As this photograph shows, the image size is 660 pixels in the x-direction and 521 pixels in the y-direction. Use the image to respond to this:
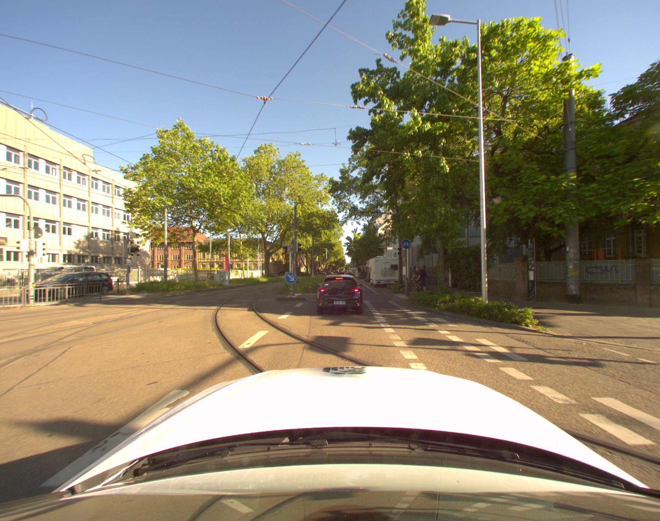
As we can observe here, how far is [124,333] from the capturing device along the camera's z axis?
7.14 m

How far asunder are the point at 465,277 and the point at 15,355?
19.6 metres

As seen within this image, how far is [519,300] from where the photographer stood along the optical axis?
474 inches

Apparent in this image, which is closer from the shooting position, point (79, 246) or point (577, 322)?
point (577, 322)

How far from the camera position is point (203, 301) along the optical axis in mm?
14911

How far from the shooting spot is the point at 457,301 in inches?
364

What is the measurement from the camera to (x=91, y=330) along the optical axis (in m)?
7.45

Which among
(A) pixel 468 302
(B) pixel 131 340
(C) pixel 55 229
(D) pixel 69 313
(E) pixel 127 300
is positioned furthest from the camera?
(C) pixel 55 229

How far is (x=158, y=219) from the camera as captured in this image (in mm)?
23610

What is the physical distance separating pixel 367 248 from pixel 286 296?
2762 centimetres

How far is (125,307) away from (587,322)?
58.9 ft

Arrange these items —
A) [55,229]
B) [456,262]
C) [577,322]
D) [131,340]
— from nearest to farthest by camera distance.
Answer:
1. [131,340]
2. [577,322]
3. [456,262]
4. [55,229]

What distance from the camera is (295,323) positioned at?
7832 millimetres

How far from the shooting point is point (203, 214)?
27.8 metres

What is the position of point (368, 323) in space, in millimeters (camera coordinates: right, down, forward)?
(1182, 1896, 7933)

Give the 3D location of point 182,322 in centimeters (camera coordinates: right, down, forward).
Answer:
(-460, 193, 844)

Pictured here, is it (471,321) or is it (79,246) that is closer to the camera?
(471,321)

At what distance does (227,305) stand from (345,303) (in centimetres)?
654

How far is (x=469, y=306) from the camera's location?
8.83 meters

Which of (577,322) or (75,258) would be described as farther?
(75,258)

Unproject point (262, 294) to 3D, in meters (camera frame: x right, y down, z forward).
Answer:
(-4.76, 2.43, 19.04)

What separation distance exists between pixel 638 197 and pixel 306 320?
39.9ft

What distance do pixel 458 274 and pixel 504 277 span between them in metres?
4.70
